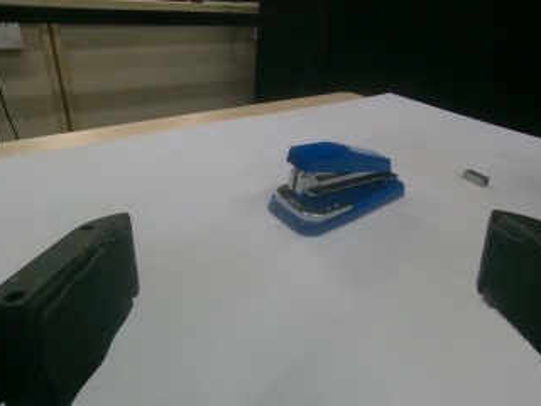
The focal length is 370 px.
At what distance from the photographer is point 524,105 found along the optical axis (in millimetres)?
835

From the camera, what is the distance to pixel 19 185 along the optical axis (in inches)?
12.39

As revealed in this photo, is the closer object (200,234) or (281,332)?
(281,332)

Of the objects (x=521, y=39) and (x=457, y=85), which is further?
(x=457, y=85)

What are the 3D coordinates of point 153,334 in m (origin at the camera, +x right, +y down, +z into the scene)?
(-0.063, 0.071, 0.197)

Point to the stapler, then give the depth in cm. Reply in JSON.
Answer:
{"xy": [338, 183], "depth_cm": 30.7}

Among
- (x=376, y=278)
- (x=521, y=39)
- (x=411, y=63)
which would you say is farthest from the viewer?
(x=411, y=63)

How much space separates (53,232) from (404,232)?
270 millimetres

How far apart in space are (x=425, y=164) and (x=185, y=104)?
4.792ft

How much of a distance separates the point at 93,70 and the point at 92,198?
129.5 centimetres

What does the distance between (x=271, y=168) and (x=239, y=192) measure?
0.063 meters

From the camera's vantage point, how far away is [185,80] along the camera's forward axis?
1.653m

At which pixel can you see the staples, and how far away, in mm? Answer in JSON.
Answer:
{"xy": [475, 176], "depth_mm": 391}

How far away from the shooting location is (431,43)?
3.229ft

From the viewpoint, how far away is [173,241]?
26.7 cm

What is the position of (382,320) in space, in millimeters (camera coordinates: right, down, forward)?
(67, 70, 218)

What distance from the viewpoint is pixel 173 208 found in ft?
0.995

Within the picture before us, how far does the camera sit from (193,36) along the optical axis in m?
1.589

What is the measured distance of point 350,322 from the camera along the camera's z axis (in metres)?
0.215
